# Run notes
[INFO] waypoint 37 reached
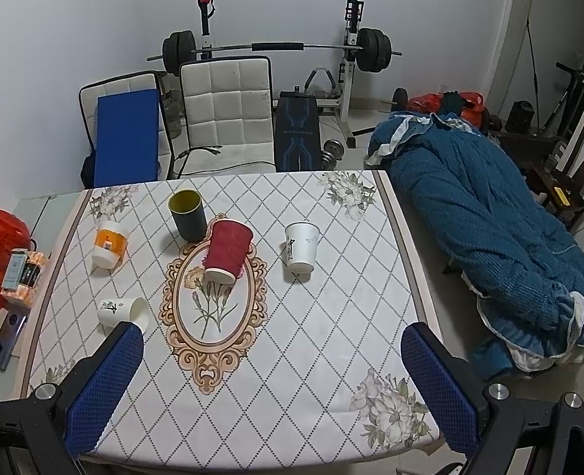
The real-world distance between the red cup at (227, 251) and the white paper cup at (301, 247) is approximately 13.9 cm.
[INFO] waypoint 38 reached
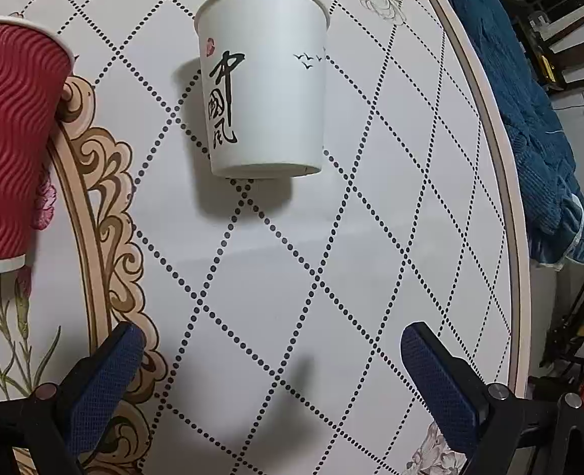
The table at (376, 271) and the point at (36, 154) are 19.8 cm apart.
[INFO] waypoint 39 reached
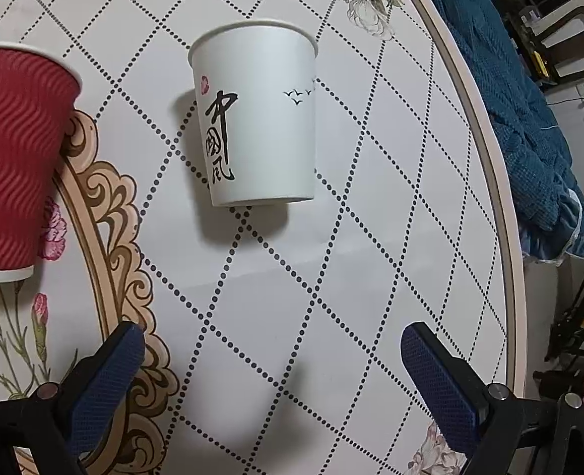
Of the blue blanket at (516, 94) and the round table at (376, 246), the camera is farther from the blue blanket.
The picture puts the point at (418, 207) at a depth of 22.2 cm.
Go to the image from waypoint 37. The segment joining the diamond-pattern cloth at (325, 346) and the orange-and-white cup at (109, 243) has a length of 48.1 cm.
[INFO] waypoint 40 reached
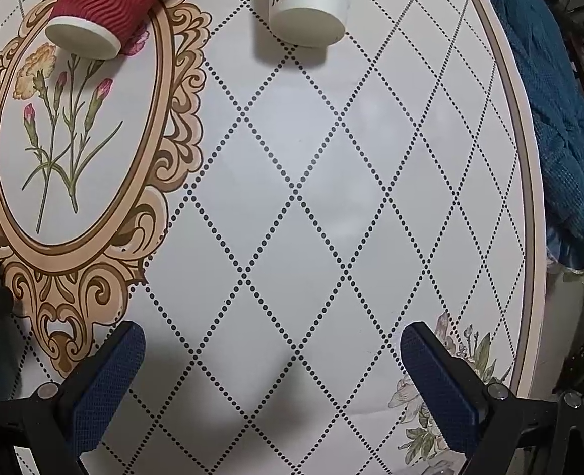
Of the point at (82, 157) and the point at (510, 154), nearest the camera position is the point at (82, 157).
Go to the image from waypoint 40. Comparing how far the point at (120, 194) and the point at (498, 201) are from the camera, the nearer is the point at (120, 194).
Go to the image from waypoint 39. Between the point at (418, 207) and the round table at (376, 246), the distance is 5.1 cm.
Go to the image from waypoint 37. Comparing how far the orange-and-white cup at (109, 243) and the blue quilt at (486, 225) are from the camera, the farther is the blue quilt.
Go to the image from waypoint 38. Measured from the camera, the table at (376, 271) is 19.1 cm away.
